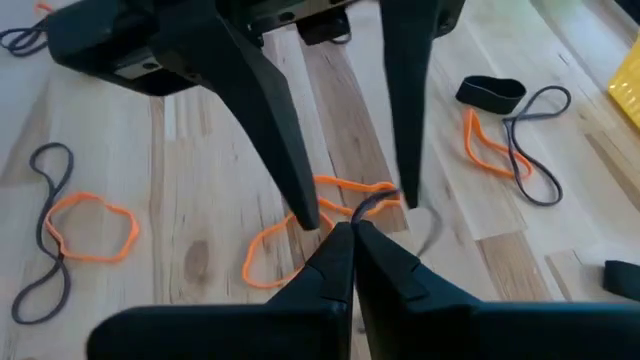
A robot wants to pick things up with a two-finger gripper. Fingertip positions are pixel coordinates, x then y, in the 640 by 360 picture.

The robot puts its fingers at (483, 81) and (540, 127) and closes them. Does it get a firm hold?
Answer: No

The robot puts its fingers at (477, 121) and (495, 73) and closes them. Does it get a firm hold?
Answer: Yes

